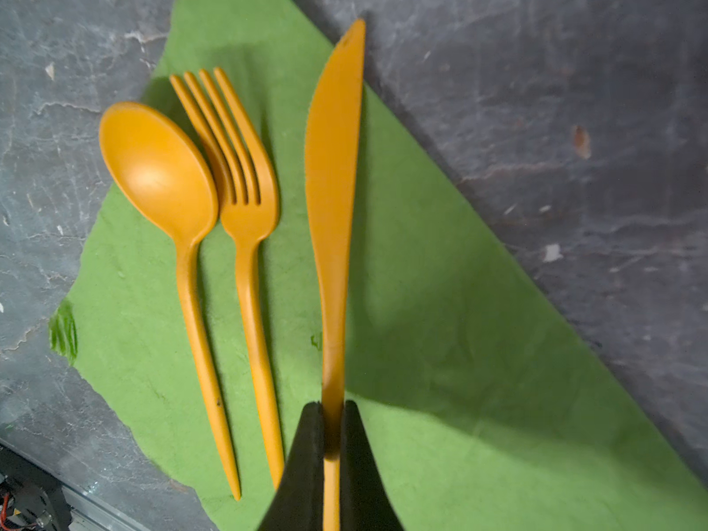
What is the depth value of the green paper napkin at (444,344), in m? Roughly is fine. around 0.09 metres
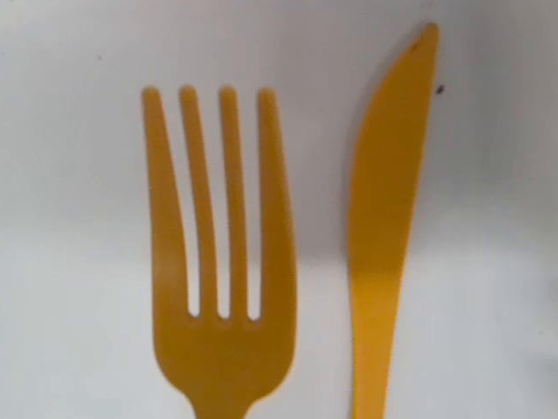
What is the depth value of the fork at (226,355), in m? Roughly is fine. around 0.09 metres
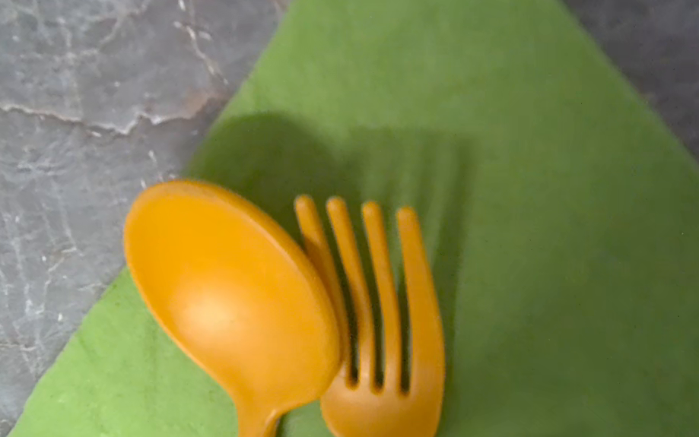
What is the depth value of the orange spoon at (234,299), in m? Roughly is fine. around 0.09 metres
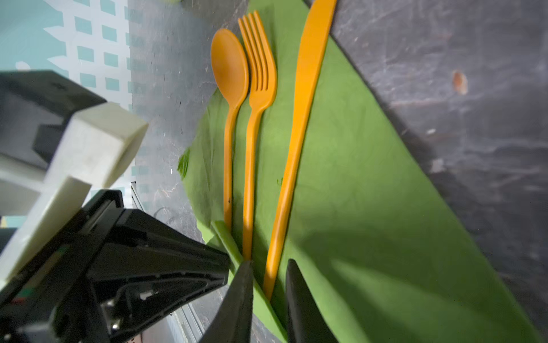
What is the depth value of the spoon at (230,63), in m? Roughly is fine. around 0.13 metres
